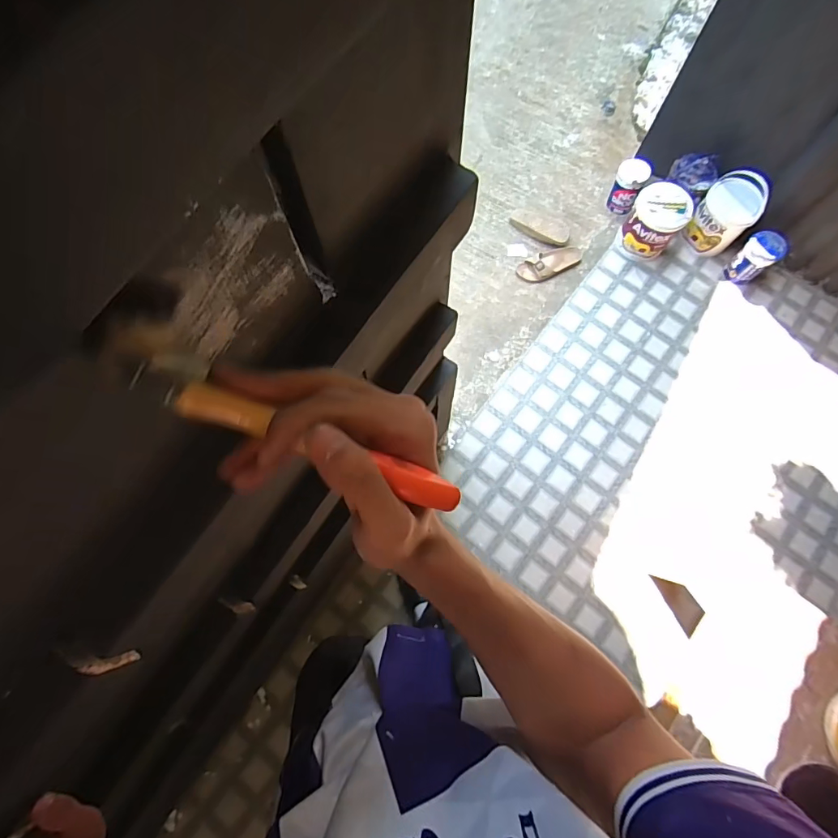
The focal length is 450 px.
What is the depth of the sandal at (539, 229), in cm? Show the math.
Endpoints: (508, 217), (569, 239)
Physical size: about 25.0 cm
Size in pixels = sqrt((569 - 508)^2 + (239 - 217)^2) = 65 px
Depth = focal length * physical size / size in pixels = 450 * 25.0 / 65 = 173.1 cm
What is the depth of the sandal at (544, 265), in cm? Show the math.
Endpoints: (517, 276), (582, 252)
Physical size: about 25.8 cm
Size in pixels = sqrt((582 - 517)^2 + (276 - 252)^2) = 69 px
Depth = focal length * physical size / size in pixels = 450 * 25.8 / 69 = 168.3 cm
